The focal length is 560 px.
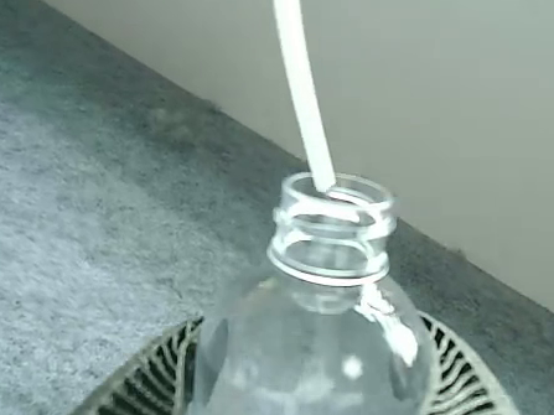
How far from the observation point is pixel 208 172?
408mm

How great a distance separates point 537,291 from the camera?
433 millimetres

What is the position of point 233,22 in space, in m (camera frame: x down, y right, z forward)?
(-0.155, -0.036, 0.473)

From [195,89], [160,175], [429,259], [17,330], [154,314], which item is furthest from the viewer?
[195,89]

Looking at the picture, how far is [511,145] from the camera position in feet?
1.335

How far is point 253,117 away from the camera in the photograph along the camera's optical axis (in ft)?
1.615

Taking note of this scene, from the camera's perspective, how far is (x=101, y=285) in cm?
28.1

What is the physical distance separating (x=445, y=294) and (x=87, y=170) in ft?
0.842

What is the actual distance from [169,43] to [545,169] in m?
0.332

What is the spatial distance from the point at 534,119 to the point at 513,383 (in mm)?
184

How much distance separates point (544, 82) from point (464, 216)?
115mm

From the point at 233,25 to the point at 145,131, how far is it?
125 millimetres

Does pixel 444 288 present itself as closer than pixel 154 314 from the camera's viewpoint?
No

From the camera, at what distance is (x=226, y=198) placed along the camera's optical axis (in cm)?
38.8

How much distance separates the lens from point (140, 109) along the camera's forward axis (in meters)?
0.448

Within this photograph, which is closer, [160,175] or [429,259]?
[160,175]

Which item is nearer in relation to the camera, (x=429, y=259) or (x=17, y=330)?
(x=17, y=330)

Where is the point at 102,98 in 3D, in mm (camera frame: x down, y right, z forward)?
(-84, -135, 440)

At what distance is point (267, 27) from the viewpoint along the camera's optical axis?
461 millimetres

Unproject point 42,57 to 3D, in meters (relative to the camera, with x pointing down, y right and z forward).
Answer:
(-0.120, -0.188, 0.459)

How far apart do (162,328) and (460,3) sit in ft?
0.973

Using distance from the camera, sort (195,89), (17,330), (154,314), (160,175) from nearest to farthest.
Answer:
(17,330)
(154,314)
(160,175)
(195,89)

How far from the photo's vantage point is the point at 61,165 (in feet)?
1.148
